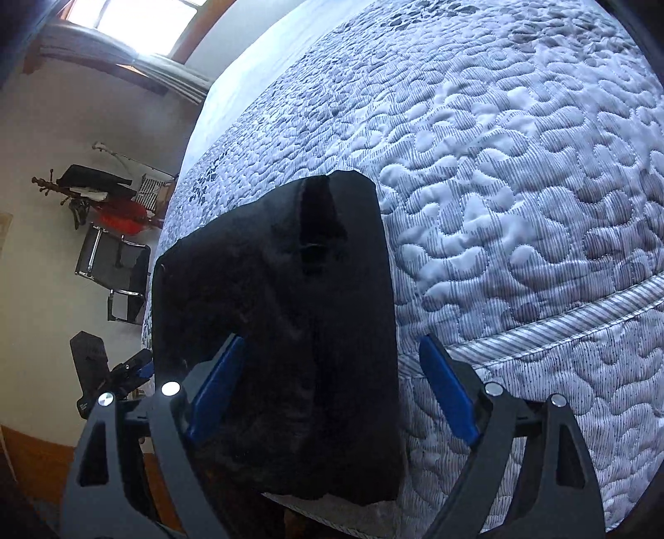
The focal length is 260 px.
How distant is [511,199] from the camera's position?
11.2 cm

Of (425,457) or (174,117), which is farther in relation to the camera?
(174,117)

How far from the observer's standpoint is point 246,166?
1.226 ft

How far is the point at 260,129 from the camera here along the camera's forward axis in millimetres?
396

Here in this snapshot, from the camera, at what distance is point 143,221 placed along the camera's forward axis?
5.911 ft

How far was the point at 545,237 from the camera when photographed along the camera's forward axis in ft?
0.32

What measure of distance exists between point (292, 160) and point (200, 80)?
1.92 meters

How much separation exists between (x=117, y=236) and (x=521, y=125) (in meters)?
2.22

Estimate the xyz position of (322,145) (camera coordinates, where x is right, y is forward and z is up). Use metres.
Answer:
(-0.012, 0.241, 0.132)

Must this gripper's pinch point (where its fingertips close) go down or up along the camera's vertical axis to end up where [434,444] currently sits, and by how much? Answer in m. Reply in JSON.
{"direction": "down", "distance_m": 0.066}

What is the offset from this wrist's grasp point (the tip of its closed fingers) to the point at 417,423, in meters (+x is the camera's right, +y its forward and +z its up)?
(0.050, 0.001, -0.056)

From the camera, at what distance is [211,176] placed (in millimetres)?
500

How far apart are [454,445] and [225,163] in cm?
56.7

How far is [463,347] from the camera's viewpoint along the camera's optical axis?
126 mm

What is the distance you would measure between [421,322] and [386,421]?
2.43 inches

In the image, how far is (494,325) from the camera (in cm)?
11.7

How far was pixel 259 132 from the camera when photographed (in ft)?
1.29

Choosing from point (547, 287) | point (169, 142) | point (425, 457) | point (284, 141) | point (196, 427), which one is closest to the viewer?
point (196, 427)

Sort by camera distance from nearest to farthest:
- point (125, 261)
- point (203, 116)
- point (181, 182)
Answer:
point (181, 182) → point (203, 116) → point (125, 261)

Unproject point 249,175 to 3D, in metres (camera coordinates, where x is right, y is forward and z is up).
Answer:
(-0.128, 0.350, 0.147)

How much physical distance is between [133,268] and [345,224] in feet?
7.26

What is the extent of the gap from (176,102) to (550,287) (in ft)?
8.34

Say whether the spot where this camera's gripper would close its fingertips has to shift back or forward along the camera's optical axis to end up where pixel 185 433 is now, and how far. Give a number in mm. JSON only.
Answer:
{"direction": "back", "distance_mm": 74}

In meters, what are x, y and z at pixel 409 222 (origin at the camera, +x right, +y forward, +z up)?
(0.048, 0.156, 0.032)

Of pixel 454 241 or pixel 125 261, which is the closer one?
pixel 454 241

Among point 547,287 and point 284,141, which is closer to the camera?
point 547,287

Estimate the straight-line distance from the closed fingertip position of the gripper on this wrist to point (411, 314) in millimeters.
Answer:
51
